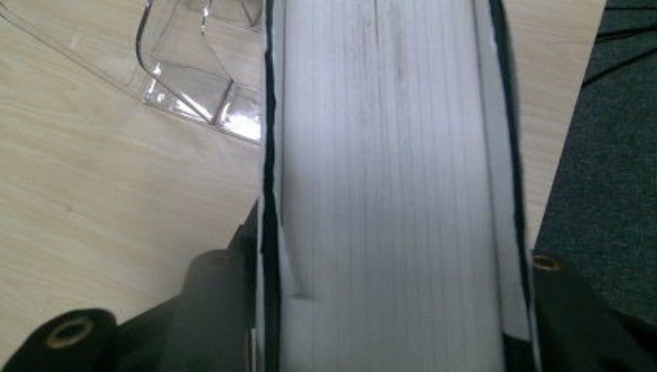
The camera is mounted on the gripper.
Comparing point (247, 160) and point (333, 278), the smaller distance from the camera belongs to point (333, 278).
The range from the camera to point (522, 152) is 28.6 centimeters.
Point (375, 86) appears at a camera distance of 7.0 centimeters.
